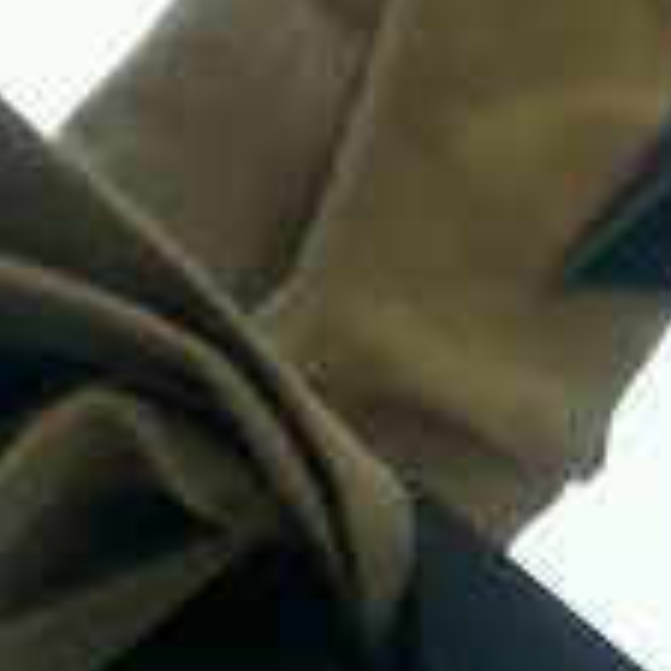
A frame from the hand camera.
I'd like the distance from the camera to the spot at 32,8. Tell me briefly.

Roughly 402 millimetres from the viewpoint.

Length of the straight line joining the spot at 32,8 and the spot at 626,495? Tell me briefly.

Roughly 228 millimetres in a straight line.

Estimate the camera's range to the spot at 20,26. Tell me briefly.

Around 399 millimetres.

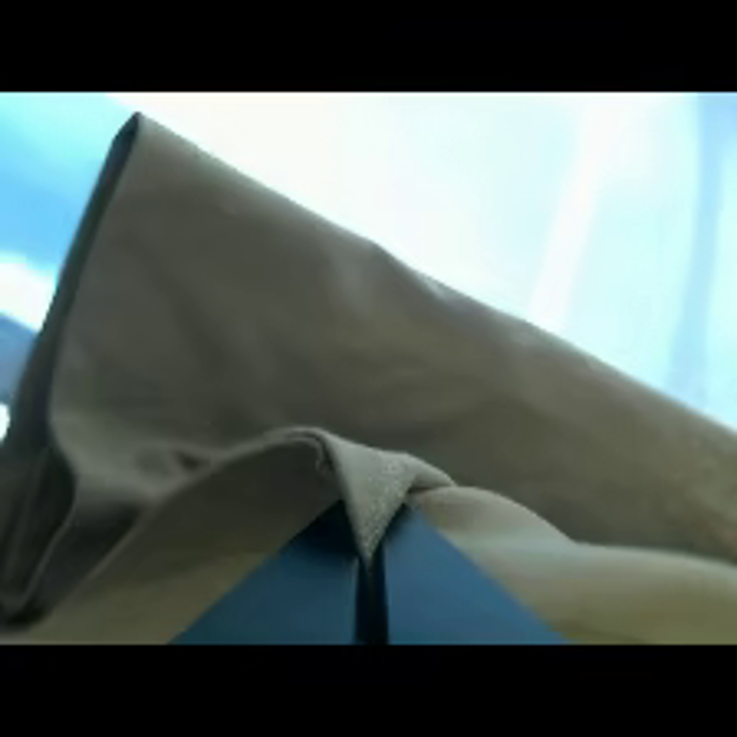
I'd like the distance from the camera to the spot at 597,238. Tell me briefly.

Roughly 424 millimetres from the viewpoint.

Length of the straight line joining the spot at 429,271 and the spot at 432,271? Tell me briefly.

Roughly 2 millimetres in a straight line.

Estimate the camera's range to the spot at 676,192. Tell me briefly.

Around 473 millimetres.

